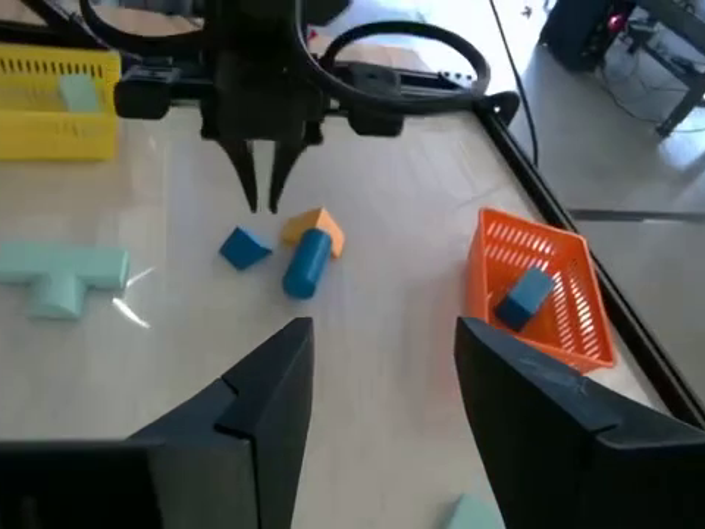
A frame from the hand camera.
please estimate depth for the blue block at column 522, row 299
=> 0.423 m.
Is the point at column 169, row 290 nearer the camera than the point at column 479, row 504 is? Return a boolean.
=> False
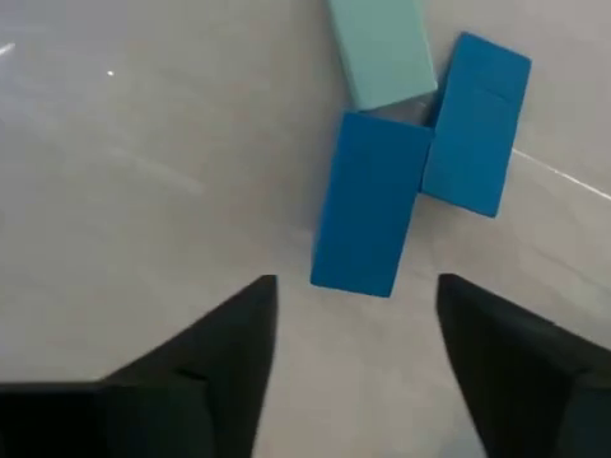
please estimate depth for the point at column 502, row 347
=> 0.075 m.
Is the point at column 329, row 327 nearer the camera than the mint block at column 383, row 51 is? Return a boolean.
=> False
